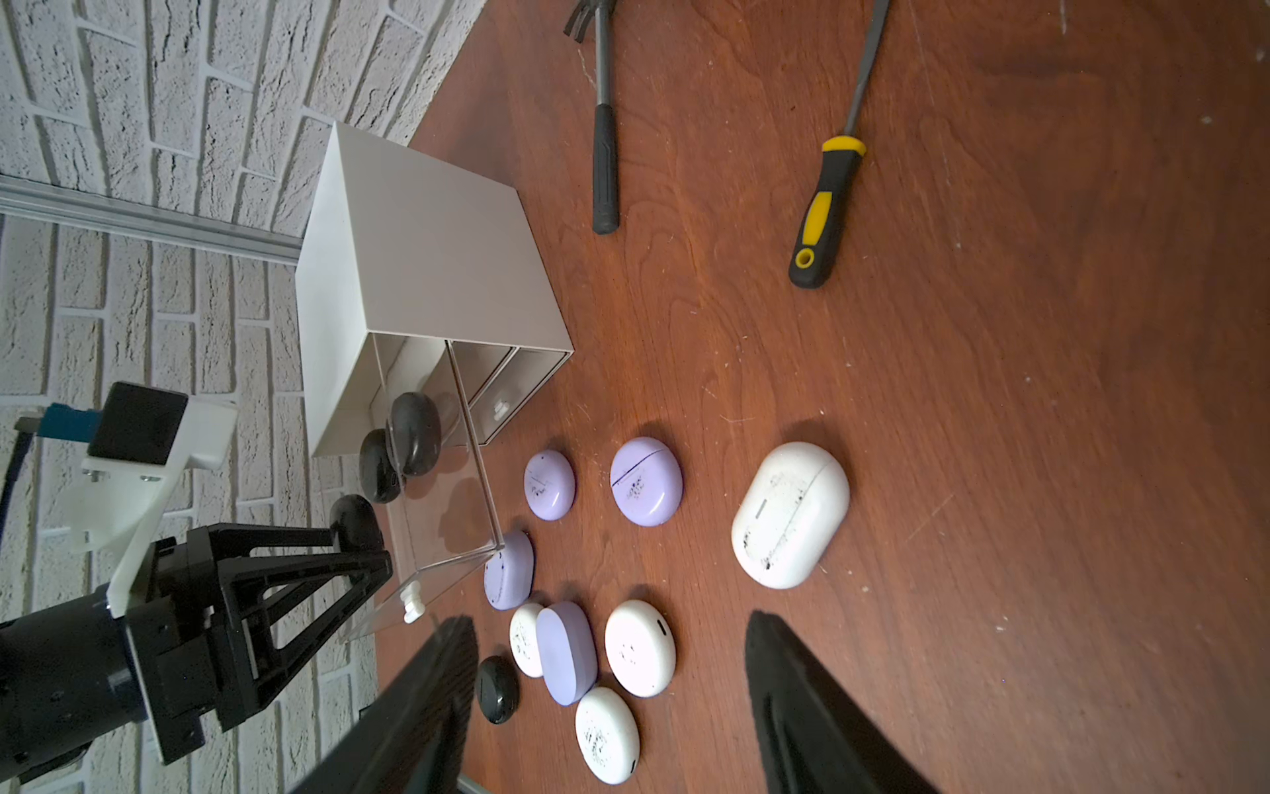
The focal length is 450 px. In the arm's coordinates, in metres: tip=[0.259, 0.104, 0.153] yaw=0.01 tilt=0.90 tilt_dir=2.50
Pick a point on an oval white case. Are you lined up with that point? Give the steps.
Oval white case: pixel (790, 515)
Where the gripper would land if lowered vertically: (836, 527)
Gap right in the picture ≈ -0.015 m
Gap up in the picture ≈ 0.003 m
Picture right, in the arm's axes = (cos(yaw), sin(yaw)) = (cos(0.01), sin(0.01)) = (1.000, 0.010)
Picture up, in the arm's axes = (-sin(yaw), cos(yaw)) = (-0.010, 1.000)
Move = gap right × picture right + gap up × picture up = -0.015 × (1.000, 0.010) + 0.003 × (-0.010, 1.000) = (-0.015, 0.003) m
New position = tip + move = (0.259, 0.104) + (-0.015, 0.003) = (0.244, 0.107) m
Length of the move = √((-0.015)² + 0.003²) = 0.015 m
Lined up (within 0.02 m)? 0.015 < 0.02, so yes
